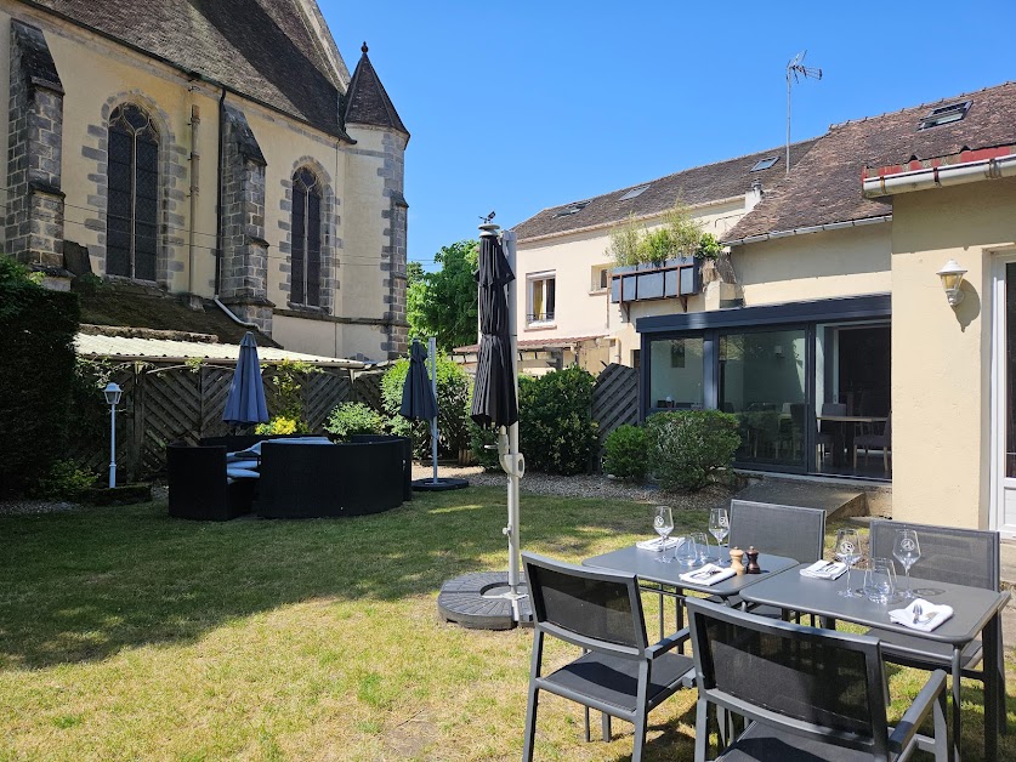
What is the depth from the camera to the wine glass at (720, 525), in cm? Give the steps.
Edge pixels: (718, 507), (720, 547)
Real size across the view ≈ 22.6 cm
Apparent size = sqrt((720 - 718)^2 + (547 - 507)^2) = 40 px
Focal length ≈ 690 px
Distance = focal length * real size / apparent size = 690 * 22.6 / 40 = 389.9 cm
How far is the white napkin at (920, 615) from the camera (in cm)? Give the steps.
Edge pixels: (889, 611), (941, 625)
Real size across the view ≈ 21.8 cm
Apparent size = sqrt((941 - 889)^2 + (625 - 611)^2) = 54 px
Distance = focal length * real size / apparent size = 690 * 21.8 / 54 = 278.6 cm
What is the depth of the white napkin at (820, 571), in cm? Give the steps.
Edge pixels: (801, 569), (844, 573)
Real size across the view ≈ 21.3 cm
Apparent size = sqrt((844 - 801)^2 + (573 - 569)^2) = 43 px
Distance = focal length * real size / apparent size = 690 * 21.3 / 43 = 341.8 cm
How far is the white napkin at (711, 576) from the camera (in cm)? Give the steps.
Edge pixels: (679, 575), (736, 572)
Real size across the view ≈ 28.1 cm
Apparent size = sqrt((736 - 679)^2 + (575 - 572)^2) = 57 px
Distance = focal length * real size / apparent size = 690 * 28.1 / 57 = 340.2 cm
